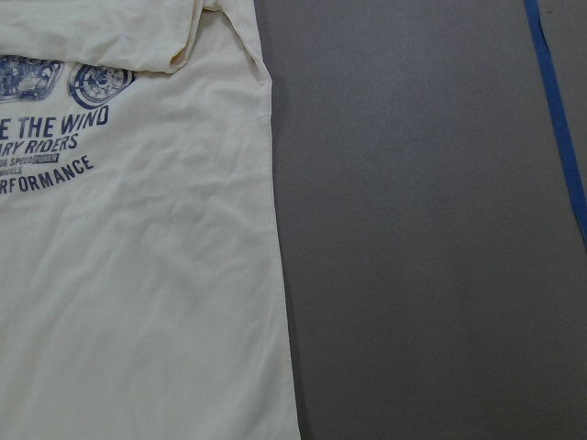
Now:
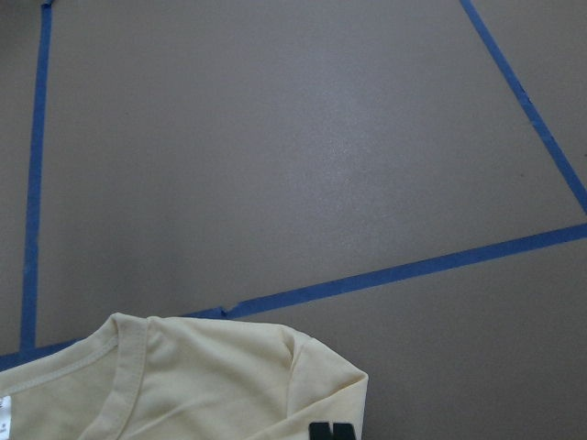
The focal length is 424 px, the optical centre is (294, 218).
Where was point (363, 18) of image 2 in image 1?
out of view
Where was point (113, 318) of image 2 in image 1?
out of view
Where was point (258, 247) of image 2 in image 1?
out of view
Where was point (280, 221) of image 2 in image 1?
out of view
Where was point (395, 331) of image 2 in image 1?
[315, 25]
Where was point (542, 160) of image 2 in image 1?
out of view
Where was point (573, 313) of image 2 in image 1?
[470, 31]
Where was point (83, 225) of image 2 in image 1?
out of view
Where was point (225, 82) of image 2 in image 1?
out of view
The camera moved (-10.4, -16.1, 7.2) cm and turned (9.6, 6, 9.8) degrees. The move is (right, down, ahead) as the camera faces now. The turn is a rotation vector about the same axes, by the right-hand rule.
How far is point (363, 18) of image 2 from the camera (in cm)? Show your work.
Match in image 1: out of view, so can't triangulate
Estimated depth ≈ 39.8 cm
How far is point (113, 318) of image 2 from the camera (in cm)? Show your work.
Match in image 1: out of view, so can't triangulate
Estimated depth ≈ 27.3 cm
